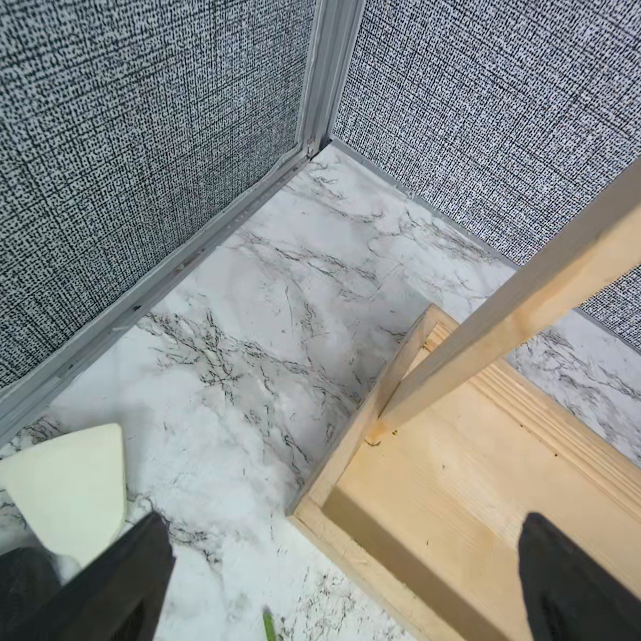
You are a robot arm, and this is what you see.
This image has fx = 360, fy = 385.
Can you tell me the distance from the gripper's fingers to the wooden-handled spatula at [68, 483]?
around 24.6 cm
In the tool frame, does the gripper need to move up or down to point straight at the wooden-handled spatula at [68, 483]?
down
